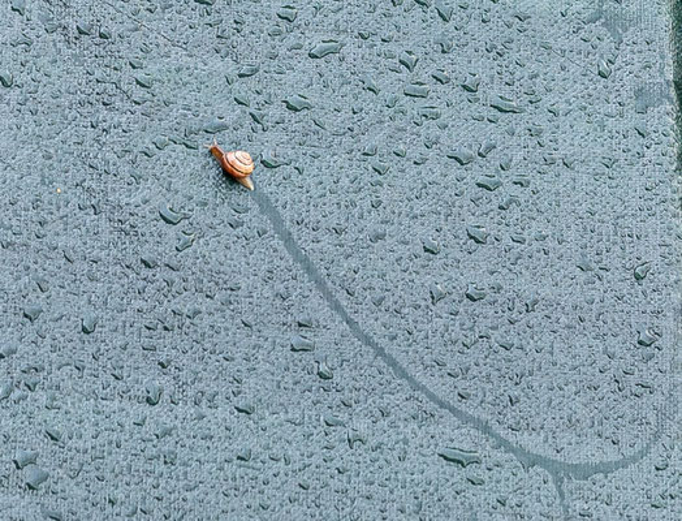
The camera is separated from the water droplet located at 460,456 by 20.0 inches.
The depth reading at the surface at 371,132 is 20.9 inches.
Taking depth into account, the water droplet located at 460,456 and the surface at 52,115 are 8.2 inches apart.
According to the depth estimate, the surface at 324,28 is 21.1 inches from the camera.
